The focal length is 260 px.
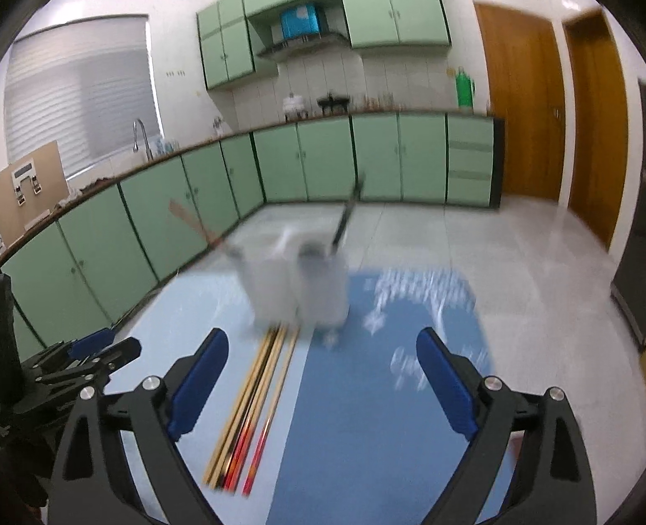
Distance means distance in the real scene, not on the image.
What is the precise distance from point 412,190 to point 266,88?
6.311 feet

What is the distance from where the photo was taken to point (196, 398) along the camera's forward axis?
7.4 cm

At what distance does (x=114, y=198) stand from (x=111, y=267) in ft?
1.277

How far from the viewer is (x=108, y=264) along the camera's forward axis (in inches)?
41.12

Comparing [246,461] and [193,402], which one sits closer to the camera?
[193,402]

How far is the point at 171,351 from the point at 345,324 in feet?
0.891

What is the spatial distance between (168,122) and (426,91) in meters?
2.369

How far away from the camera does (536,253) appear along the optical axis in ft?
3.907

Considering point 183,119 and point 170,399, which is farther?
point 183,119

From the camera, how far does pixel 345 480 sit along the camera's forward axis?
0.558ft

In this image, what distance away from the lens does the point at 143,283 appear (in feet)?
4.228

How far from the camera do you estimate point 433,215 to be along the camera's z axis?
1.779m

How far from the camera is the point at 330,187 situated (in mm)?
2149

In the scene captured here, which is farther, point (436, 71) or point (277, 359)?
point (436, 71)

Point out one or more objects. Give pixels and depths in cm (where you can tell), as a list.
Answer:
- dark chopstick (347,214)
- holder (299,283): 30.6 cm
- mat (364,428): 21.4 cm

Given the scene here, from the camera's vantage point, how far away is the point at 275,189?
234.6cm

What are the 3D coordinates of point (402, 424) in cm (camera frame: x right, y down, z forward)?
(8.0, 16.3, 21.1)

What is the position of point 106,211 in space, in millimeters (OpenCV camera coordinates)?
(-1185, -282, 999)
